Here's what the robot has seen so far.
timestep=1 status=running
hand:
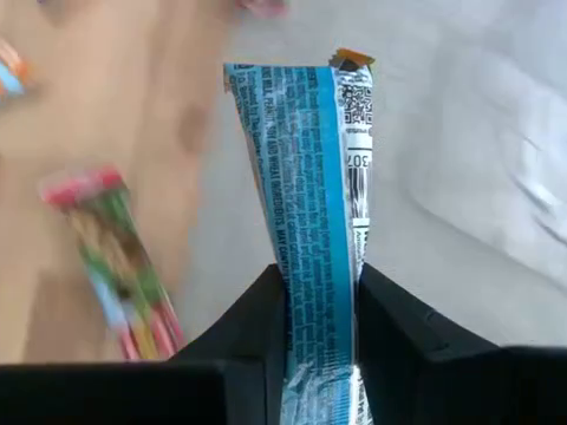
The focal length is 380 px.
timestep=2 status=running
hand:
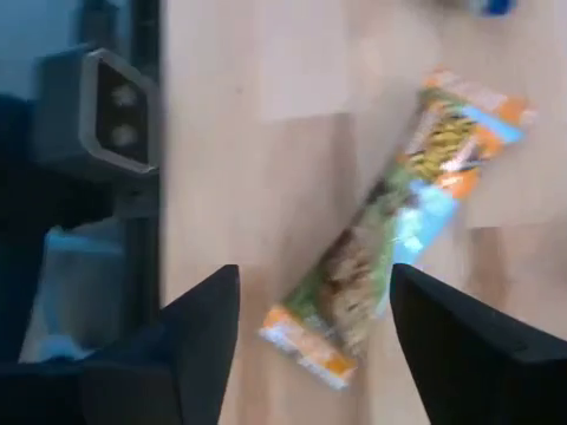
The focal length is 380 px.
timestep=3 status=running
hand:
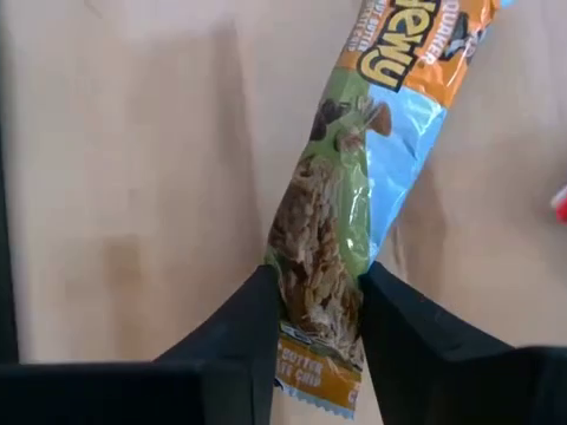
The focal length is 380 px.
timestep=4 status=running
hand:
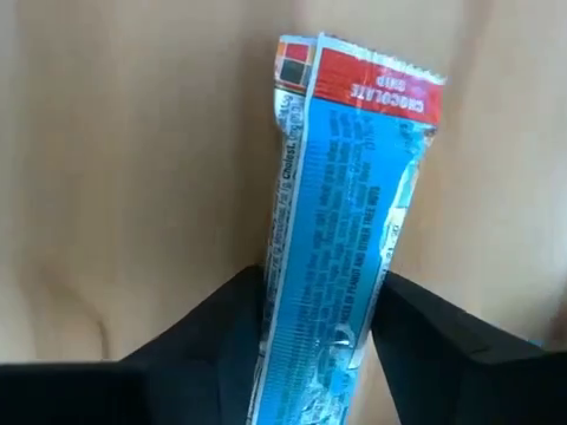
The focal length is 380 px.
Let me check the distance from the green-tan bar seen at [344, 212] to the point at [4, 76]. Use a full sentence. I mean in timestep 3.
Going straight from the green-tan bar seen at [344, 212] to the point at [4, 76] covers 15.3 cm.
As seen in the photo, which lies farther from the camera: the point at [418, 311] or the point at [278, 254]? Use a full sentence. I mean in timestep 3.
In terms of distance to the camera, between the point at [418, 311] and the point at [278, 254] the larger belongs to the point at [278, 254].
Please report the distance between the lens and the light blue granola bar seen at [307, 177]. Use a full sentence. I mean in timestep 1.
From where the picture was taken, the light blue granola bar seen at [307, 177] is about 8.7 cm away.
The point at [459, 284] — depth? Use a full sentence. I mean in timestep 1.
From where the picture was taken, the point at [459, 284] is about 29.5 cm away.
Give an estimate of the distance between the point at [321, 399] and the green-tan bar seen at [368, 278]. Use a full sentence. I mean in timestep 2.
In the real scene, the point at [321, 399] and the green-tan bar seen at [368, 278] are separated by 5.9 cm, point to point.
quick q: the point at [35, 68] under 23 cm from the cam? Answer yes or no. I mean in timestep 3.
Yes
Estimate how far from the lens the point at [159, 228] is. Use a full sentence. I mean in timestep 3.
The distance between the lens and the point at [159, 228] is 13.9 cm.
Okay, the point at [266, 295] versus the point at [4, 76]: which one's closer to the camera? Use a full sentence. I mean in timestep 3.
Looking at the point at [266, 295] and the point at [4, 76], what sits nearer the lens is the point at [266, 295].
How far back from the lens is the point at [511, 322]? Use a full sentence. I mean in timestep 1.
Along the camera's viewing axis, the point at [511, 322] is 30.7 cm out.
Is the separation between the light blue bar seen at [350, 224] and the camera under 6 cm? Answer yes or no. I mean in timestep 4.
No
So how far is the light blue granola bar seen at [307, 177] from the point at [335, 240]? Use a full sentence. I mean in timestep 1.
Measured point to point, the light blue granola bar seen at [307, 177] and the point at [335, 240] are 1.6 cm apart.
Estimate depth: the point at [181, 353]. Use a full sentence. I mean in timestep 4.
The scene depth at the point at [181, 353] is 6.0 cm.
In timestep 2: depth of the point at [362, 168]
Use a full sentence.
The z-distance from the camera to the point at [362, 168] is 17.4 cm.
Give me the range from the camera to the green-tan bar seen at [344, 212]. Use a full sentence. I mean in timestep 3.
From the lens, the green-tan bar seen at [344, 212] is about 9.4 cm away.
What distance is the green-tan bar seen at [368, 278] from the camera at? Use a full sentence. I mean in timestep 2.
The depth of the green-tan bar seen at [368, 278] is 15.4 cm.
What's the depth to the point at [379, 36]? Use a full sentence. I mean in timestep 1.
The point at [379, 36] appears at a camera distance of 28.8 cm.
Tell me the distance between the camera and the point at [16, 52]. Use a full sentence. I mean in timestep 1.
The range from the camera to the point at [16, 52] is 22.0 cm.
